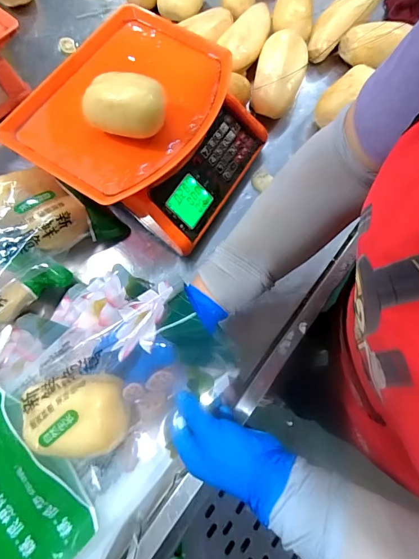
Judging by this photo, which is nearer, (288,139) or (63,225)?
(63,225)

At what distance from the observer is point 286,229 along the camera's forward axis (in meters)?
0.365

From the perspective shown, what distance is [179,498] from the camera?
1.448 feet

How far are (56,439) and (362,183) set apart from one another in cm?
38.5

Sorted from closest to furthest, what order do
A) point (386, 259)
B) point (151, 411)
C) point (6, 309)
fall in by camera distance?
point (386, 259)
point (151, 411)
point (6, 309)

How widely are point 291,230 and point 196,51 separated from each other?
31.4 centimetres

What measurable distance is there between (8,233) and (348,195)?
39.2 centimetres

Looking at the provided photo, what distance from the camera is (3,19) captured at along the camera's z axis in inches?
18.99

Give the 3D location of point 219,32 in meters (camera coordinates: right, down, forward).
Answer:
(0.018, -0.443, 0.594)

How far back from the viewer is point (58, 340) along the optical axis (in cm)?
46.9

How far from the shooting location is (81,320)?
1.554 feet

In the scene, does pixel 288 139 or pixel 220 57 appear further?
pixel 288 139

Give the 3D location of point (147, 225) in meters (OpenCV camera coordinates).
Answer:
(-0.091, -0.084, 0.529)

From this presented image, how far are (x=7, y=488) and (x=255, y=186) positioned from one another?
489 millimetres

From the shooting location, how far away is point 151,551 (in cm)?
43.2

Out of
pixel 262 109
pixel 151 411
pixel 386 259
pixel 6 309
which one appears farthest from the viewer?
pixel 262 109

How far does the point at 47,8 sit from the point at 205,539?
999 millimetres

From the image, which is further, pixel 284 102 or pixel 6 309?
pixel 284 102

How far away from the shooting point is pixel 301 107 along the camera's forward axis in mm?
599

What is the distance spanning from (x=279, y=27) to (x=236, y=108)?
20.9 centimetres

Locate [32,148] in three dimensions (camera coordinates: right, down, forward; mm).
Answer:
(-225, -169, 437)

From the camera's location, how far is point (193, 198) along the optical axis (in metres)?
0.501

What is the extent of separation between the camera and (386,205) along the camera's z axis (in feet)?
0.801
